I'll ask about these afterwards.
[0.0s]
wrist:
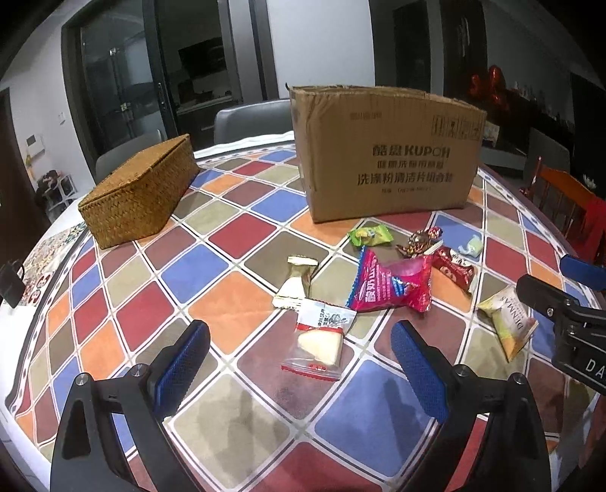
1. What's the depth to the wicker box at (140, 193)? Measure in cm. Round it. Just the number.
26
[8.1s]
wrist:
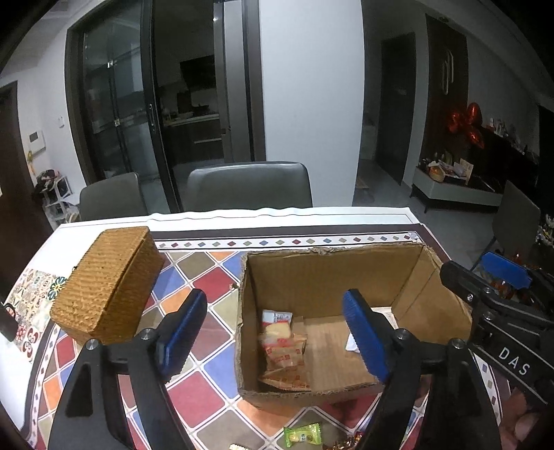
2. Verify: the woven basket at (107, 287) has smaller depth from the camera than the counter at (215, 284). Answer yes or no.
Yes
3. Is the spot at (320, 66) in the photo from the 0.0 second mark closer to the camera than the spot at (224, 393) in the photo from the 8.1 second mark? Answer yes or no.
No
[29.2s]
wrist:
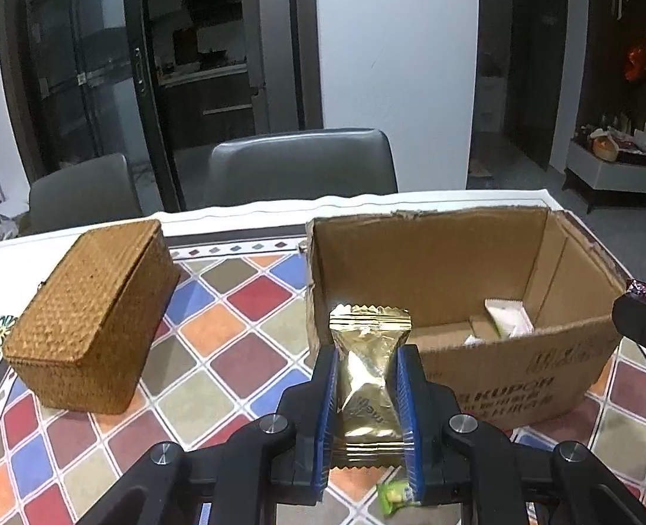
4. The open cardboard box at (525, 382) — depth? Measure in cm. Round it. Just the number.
21
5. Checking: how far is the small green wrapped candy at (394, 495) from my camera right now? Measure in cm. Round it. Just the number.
23
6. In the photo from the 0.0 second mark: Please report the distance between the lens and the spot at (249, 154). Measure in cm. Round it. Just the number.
51
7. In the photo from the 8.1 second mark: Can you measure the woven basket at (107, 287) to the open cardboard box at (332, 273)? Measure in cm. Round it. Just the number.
34
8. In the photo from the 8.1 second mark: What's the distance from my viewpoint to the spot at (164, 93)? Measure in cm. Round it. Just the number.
258
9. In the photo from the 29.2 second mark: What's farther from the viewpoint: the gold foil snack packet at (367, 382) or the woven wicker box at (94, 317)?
woven wicker box
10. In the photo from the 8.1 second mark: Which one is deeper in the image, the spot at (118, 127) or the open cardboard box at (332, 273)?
spot at (118, 127)
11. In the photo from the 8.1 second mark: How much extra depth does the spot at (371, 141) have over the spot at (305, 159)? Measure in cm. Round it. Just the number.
168
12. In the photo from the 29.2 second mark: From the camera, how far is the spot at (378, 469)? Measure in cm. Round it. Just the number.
27
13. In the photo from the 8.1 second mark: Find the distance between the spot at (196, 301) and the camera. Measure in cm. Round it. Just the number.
10
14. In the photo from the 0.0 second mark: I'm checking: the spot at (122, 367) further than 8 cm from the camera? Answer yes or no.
Yes
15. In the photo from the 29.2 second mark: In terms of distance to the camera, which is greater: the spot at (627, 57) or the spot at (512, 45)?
spot at (512, 45)
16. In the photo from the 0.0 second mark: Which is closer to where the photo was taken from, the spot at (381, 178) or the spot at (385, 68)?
spot at (381, 178)
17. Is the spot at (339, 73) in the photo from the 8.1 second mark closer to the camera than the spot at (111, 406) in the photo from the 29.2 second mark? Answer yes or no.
No
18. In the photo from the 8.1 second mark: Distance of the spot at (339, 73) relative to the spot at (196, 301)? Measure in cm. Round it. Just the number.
130
